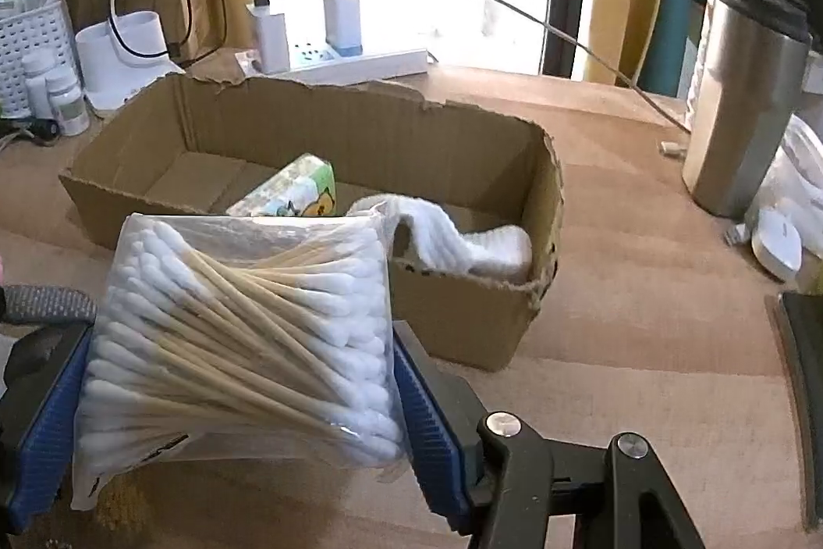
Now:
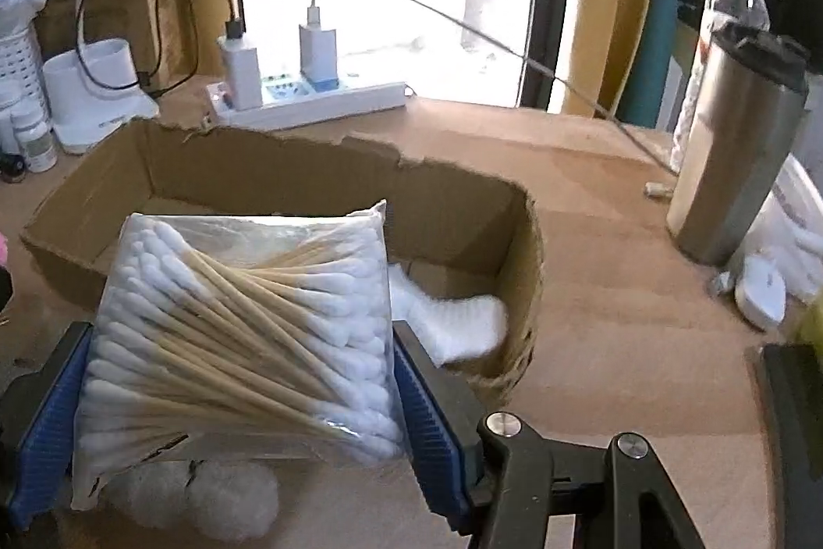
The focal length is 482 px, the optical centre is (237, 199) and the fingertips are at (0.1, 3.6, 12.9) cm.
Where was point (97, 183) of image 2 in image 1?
[132, 132]
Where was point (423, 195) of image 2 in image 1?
[446, 138]
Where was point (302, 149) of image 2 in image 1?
[329, 96]
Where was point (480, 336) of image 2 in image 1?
[506, 253]
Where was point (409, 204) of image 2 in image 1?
[433, 148]
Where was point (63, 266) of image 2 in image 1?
[107, 199]
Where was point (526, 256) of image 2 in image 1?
[546, 187]
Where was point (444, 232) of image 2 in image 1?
[467, 174]
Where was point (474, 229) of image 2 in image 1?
[496, 169]
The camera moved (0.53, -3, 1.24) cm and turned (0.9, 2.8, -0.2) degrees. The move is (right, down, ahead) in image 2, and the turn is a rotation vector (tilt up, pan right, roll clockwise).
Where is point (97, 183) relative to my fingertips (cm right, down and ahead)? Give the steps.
Match in image 1: (132, 132)
Lens distortion: small
With the camera's turn undone = (132, 132) rotated by (-0.9, -2.8, 0.2) degrees = (108, 139)
Parallax in y = 139 - 183 = -44 px
Pixels from centre = 139 - 199 = -60 px
Depth = (focal length · move down - pixels from centre · move ahead) / parallax = (482 · (-3) - (-60) · 1.24) / (-44) = (-1446 - (-74.4)) / (-44) = -1371.6 / (-44) = 31.2 cm
Right of the camera ≈ -9.3 cm
Down from the camera ≈ -1.1 cm
From the fingertips = (right, down, depth) - fingertips = (-9.3, -1.1, 31.2) - (0.1, 3.6, 12.9) = (-9.4, -4.7, 18.3) cm
If I closed now, would that point be between the fingertips? no
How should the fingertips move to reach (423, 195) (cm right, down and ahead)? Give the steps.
Match in image 1: (446, 138)
Lens distortion: too large to triangulate
Depth ≈ 26.0 cm
Right of the camera ≈ 10.6 cm
Down from the camera ≈ -0.2 cm
From the fingertips = (right, down, depth) - fingertips = (10.6, -0.2, 26.0) - (0.1, 3.6, 12.9) = (10.5, -3.8, 13.1) cm
If I closed now, would that point be between the fingertips? no
